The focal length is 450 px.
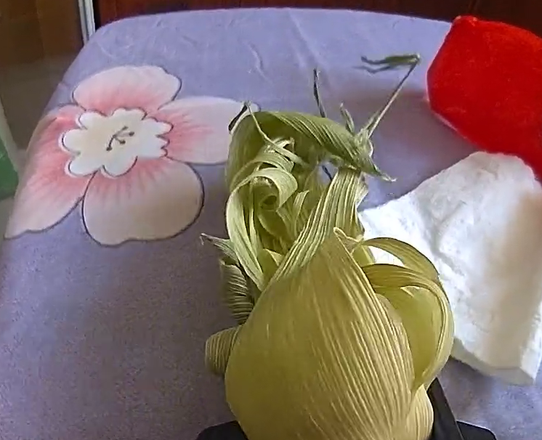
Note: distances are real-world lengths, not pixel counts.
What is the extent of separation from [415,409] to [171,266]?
0.124 metres

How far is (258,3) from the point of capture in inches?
49.04

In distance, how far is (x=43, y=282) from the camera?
0.176 meters

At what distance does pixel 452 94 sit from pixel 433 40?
15.8 centimetres

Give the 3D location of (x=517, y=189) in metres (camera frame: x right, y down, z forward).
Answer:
(0.131, -0.020, 0.214)

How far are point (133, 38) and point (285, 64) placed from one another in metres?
0.138

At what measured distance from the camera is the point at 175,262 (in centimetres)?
18.5

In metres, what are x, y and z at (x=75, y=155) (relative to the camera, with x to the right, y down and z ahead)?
(-0.111, -0.039, 0.234)

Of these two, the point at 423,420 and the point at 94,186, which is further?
the point at 94,186

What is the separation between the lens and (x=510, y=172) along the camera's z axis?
22.1cm

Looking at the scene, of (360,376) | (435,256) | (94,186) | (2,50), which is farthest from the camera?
(2,50)

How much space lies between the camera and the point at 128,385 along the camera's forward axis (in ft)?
0.479

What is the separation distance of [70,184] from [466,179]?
208mm

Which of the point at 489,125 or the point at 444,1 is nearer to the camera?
the point at 489,125

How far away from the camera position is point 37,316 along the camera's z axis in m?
0.164

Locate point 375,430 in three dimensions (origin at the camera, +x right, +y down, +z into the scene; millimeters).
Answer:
(20, 42, 79)

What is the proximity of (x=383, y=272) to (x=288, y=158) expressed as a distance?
0.083 metres

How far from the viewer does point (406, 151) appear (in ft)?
0.812

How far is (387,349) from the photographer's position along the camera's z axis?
8.3 centimetres

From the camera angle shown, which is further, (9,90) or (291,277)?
(9,90)

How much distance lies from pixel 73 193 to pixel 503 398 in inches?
8.60

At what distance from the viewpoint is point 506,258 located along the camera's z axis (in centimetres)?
18.9

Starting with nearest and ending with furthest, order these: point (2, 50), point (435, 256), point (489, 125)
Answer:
point (435, 256)
point (489, 125)
point (2, 50)
